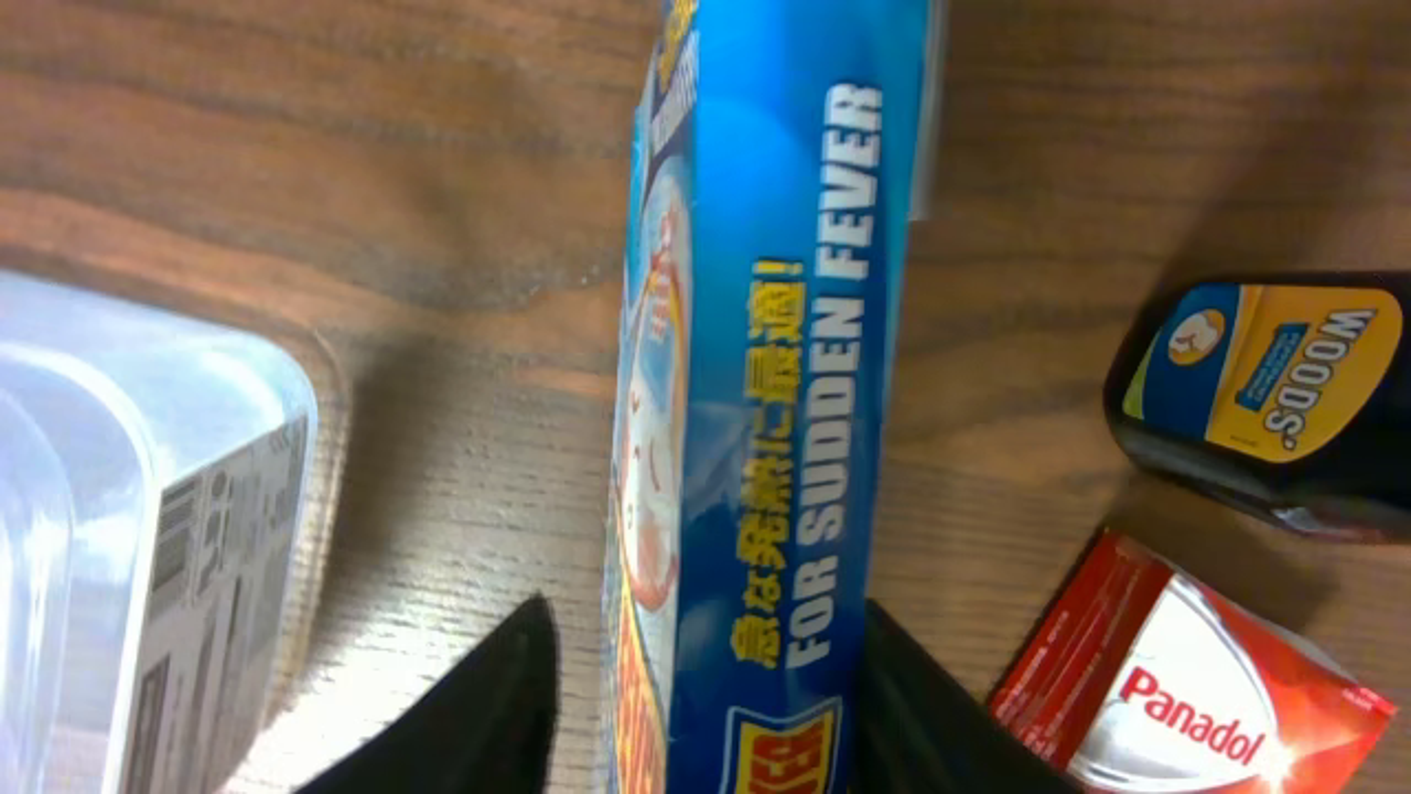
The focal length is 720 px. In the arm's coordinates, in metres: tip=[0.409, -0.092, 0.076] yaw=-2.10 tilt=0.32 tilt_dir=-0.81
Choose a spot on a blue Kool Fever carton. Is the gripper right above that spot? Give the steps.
Blue Kool Fever carton: pixel (785, 98)
Where the gripper would land: (697, 656)
Error right in the picture ≈ 0.006 m
Error up in the picture ≈ 0.066 m
Picture right, in the arm's axes = (cos(yaw), sin(yaw)) = (cos(-2.10), sin(-2.10)) = (-0.505, -0.863)
Picture up, in the arm's axes = (-sin(yaw), cos(yaw)) = (0.863, -0.505)
Move = error right × picture right + error up × picture up = 0.006 × (-0.505, -0.863) + 0.066 × (0.863, -0.505) = (0.054, -0.039) m
New position = tip + move = (0.409, -0.092) + (0.054, -0.039) = (0.463, -0.131) m
Length of the move = √(0.054² + (-0.039)²) = 0.067 m
Lined up (within 0.02 m)? 0.067 ≥ 0.02, so no
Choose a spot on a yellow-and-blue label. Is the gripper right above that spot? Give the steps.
Yellow-and-blue label: pixel (1266, 362)
Where the gripper would land: (697, 656)
Error right in the picture ≈ 0.115 m
Error up in the picture ≈ 0.036 m
Picture right, in the arm's axes = (cos(yaw), sin(yaw)) = (cos(-2.10), sin(-2.10)) = (-0.505, -0.863)
Picture up, in the arm's axes = (-sin(yaw), cos(yaw)) = (0.863, -0.505)
Move = error right × picture right + error up × picture up = 0.115 × (-0.505, -0.863) + 0.036 × (0.863, -0.505) = (-0.027, -0.117) m
New position = tip + move = (0.409, -0.092) + (-0.027, -0.117) = (0.382, -0.209) m
Length of the move = √((-0.027)² + (-0.117)²) = 0.120 m
Lined up (within 0.02 m)? 0.120 ≥ 0.02, so no
